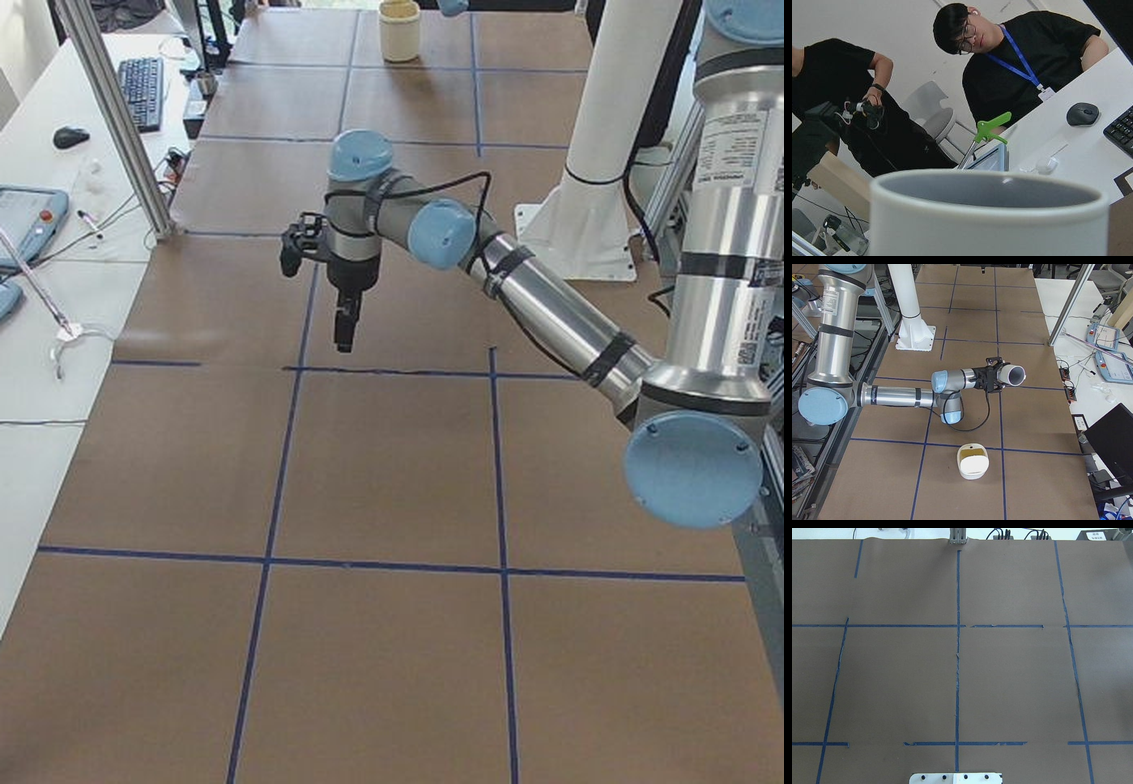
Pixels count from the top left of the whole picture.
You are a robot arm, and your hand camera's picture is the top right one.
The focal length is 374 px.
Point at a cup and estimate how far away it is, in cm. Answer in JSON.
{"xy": [986, 251], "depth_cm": 10.4}
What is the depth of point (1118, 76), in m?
1.062
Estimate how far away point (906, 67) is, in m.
2.623
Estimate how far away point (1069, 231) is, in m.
0.108
